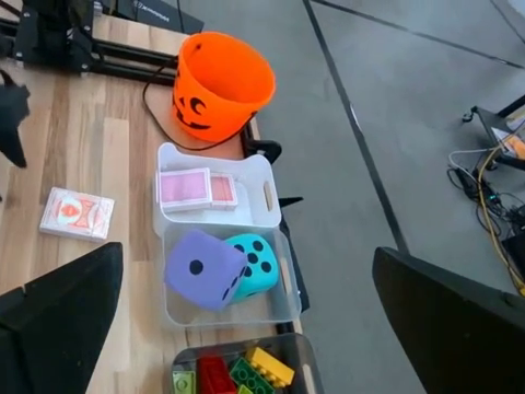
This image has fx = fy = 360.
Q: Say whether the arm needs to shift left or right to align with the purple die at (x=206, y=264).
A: left
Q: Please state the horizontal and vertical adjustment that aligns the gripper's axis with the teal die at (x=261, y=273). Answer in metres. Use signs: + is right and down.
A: (0.053, 0.219)
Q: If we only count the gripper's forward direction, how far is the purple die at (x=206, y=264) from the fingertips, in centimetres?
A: 27.2
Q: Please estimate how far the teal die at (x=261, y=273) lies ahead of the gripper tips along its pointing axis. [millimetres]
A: 337
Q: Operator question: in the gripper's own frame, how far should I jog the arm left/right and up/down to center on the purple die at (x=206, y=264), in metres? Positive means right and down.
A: (-0.023, 0.165)
